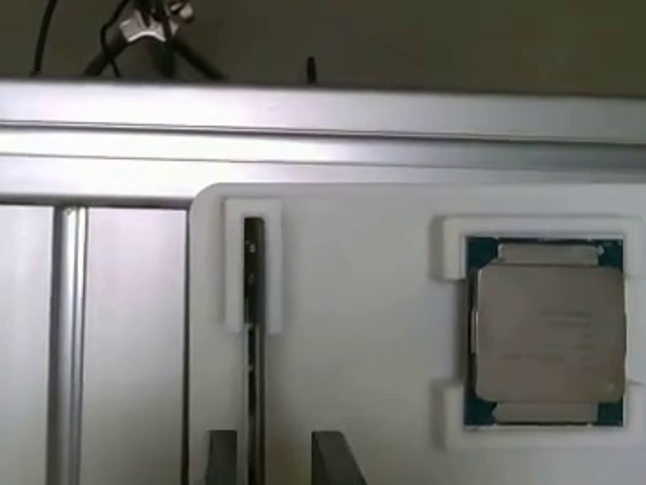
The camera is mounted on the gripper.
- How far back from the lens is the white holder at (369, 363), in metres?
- 0.205 m
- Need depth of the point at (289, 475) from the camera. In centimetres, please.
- 20.2 cm
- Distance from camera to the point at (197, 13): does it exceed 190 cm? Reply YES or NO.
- NO
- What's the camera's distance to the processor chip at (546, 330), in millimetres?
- 201 mm
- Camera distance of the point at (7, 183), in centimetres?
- 19.4 cm
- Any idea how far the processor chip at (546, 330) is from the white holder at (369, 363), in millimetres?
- 49 mm
